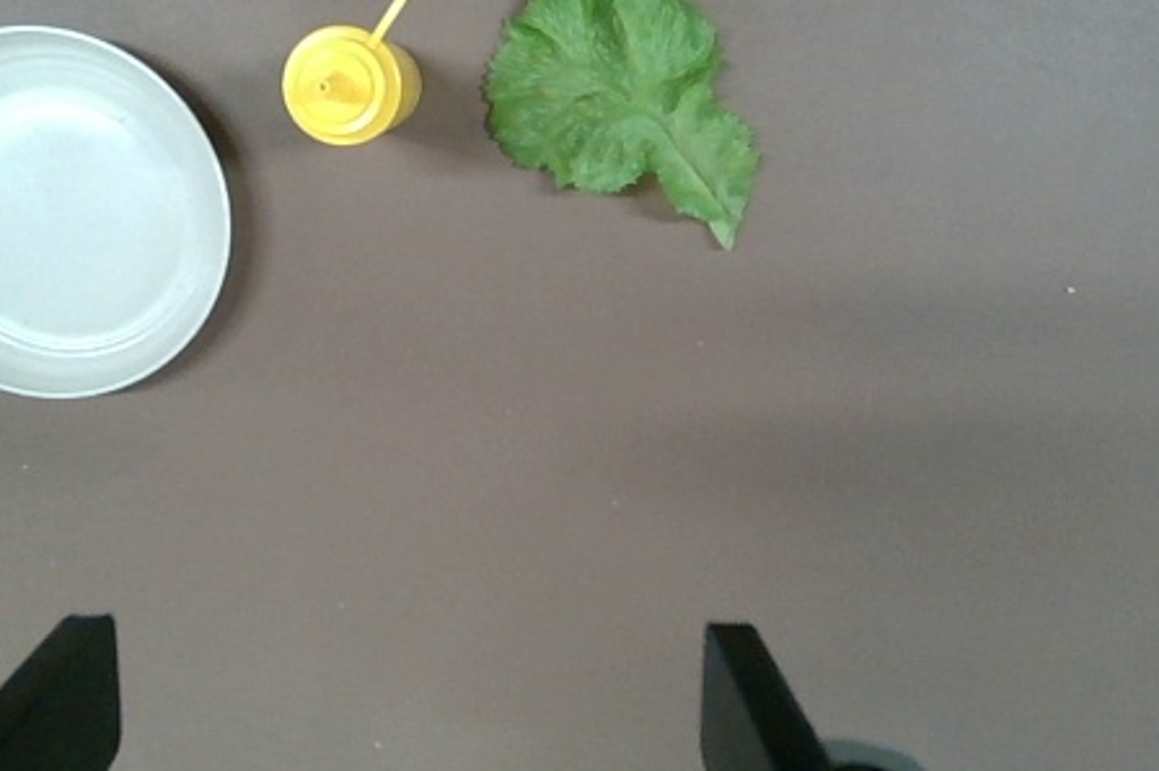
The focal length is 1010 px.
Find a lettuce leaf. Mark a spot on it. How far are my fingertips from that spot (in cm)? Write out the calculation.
Where the fingertips would meet: pixel (419, 645), depth: about 16.4 cm
Lettuce leaf: pixel (609, 63), depth: about 52.2 cm
Forward = object depth - fingertip depth = 52.2 - 16.4 = 35.8 cm
Right of the fingertips: about 7.5 cm
Down from the fingertips: about -17.3 cm
Distance = sqrt(forward^2 + right^2 + down^2) = sqrt(35.8^2 + 7.5^2 + (-17.3)^2) = 40.5 cm
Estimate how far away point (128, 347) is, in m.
0.552
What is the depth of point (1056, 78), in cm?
53.6
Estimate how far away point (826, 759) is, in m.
0.116
